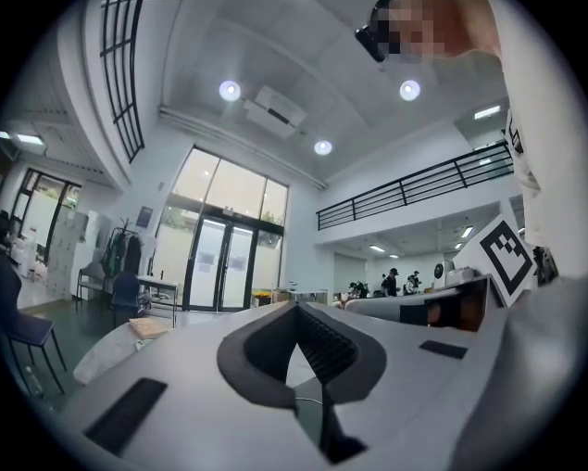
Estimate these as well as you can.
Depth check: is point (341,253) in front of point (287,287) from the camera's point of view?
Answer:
no
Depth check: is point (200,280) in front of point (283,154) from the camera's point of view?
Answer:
yes
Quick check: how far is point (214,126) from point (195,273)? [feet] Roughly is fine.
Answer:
I get 13 feet.
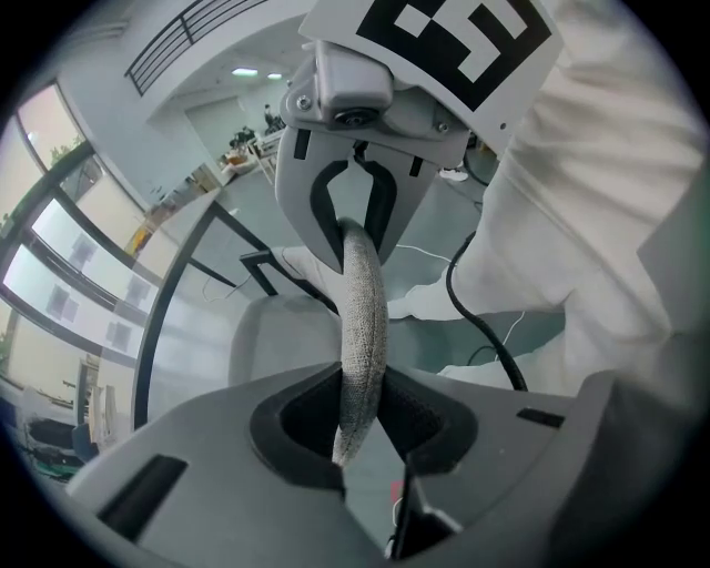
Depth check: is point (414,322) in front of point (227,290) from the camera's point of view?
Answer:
yes
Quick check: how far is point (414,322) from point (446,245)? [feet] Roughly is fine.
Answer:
I get 2 feet.
